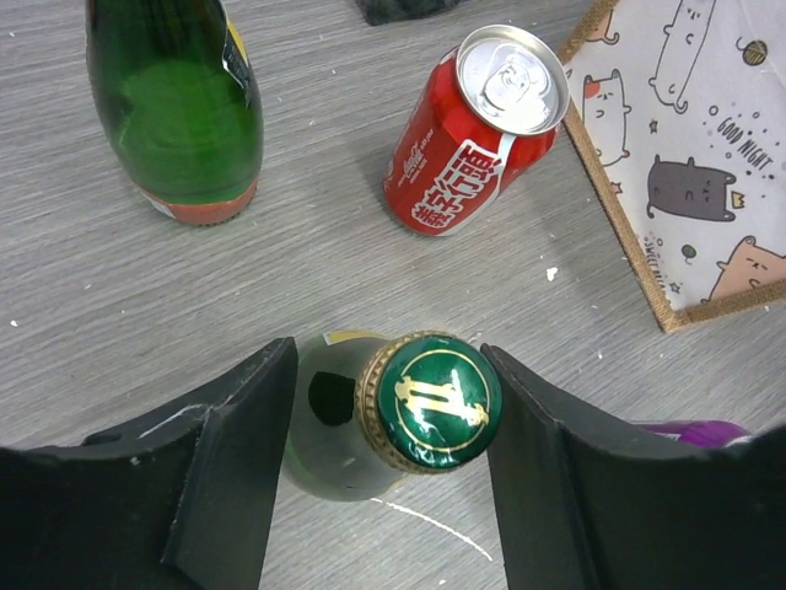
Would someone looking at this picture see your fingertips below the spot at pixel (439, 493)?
no

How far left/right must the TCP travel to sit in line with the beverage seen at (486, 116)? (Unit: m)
right 0.040 metres

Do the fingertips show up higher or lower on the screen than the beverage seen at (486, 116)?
lower

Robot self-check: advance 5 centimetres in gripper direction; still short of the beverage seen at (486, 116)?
yes

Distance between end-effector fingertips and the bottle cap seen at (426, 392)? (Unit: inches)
2.5 inches

